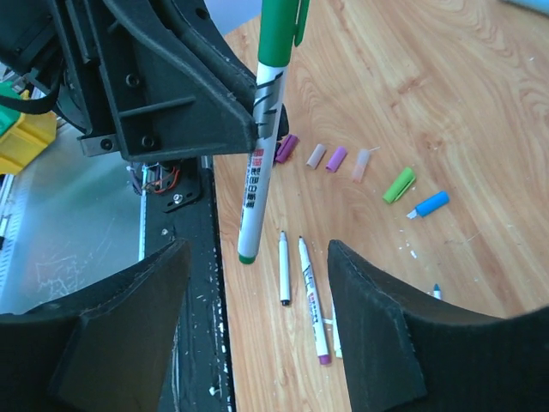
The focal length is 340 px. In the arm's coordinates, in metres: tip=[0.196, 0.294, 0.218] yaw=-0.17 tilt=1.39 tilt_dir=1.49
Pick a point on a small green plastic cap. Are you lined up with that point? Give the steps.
Small green plastic cap: at (246, 261)
Where the gripper would land, going straight down: (356, 320)
Error right in the picture ≈ -0.013 m
Error up in the picture ≈ 0.001 m
Picture right, in the arm's axes = (cos(yaw), sin(yaw)) = (cos(-0.17), sin(-0.17)) = (0.986, -0.169)
Picture up, in the arm's axes = (-sin(yaw), cos(yaw)) = (0.169, 0.986)
Move = error right · picture right + error up · picture up = -0.013 · (0.986, -0.169) + 0.001 · (0.169, 0.986) = (-0.013, 0.003) m
Target = tip + move = (0.196, 0.294) + (-0.013, 0.003) = (0.183, 0.297) m
Distance to move = √((-0.013)² + 0.003²) = 0.013 m
Lined up (within 0.02 m)? 0.013 < 0.02, so yes
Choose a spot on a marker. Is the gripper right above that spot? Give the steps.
Marker: at (313, 300)
Where the gripper would land, going straight down: (356, 320)
Error right in the picture ≈ -0.038 m
Error up in the picture ≈ 0.021 m
Picture right, in the arm's axes = (cos(yaw), sin(yaw)) = (cos(-0.17), sin(-0.17)) = (0.986, -0.169)
Picture up, in the arm's axes = (-sin(yaw), cos(yaw)) = (0.169, 0.986)
Move = error right · picture right + error up · picture up = -0.038 · (0.986, -0.169) + 0.021 · (0.169, 0.986) = (-0.034, 0.027) m
Target = tip + move = (0.196, 0.294) + (-0.034, 0.027) = (0.162, 0.321) m
Distance to move = √((-0.034)² + 0.027²) = 0.043 m
Lined up (within 0.02 m)? 0.043 ≥ 0.02, so no
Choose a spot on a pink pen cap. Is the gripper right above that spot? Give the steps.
Pink pen cap: at (332, 166)
Where the gripper would land, going straight down: (356, 320)
Error right in the picture ≈ -0.005 m
Error up in the picture ≈ 0.172 m
Picture right, in the arm's axes = (cos(yaw), sin(yaw)) = (cos(-0.17), sin(-0.17)) = (0.986, -0.169)
Picture up, in the arm's axes = (-sin(yaw), cos(yaw)) = (0.169, 0.986)
Move = error right · picture right + error up · picture up = -0.005 · (0.986, -0.169) + 0.172 · (0.169, 0.986) = (0.024, 0.170) m
Target = tip + move = (0.196, 0.294) + (0.024, 0.170) = (0.220, 0.464) m
Distance to move = √(0.024² + 0.170²) = 0.172 m
Lined up (within 0.02 m)? 0.172 ≥ 0.02, so no
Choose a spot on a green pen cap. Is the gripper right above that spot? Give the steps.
Green pen cap: at (407, 178)
Where the gripper would land, going straight down: (356, 320)
Error right in the picture ≈ 0.071 m
Error up in the picture ≈ 0.134 m
Picture right, in the arm's axes = (cos(yaw), sin(yaw)) = (cos(-0.17), sin(-0.17)) = (0.986, -0.169)
Picture up, in the arm's axes = (-sin(yaw), cos(yaw)) = (0.169, 0.986)
Move = error right · picture right + error up · picture up = 0.071 · (0.986, -0.169) + 0.134 · (0.169, 0.986) = (0.093, 0.120) m
Target = tip + move = (0.196, 0.294) + (0.093, 0.120) = (0.289, 0.414) m
Distance to move = √(0.093² + 0.120²) = 0.152 m
Lined up (within 0.02 m)? 0.152 ≥ 0.02, so no
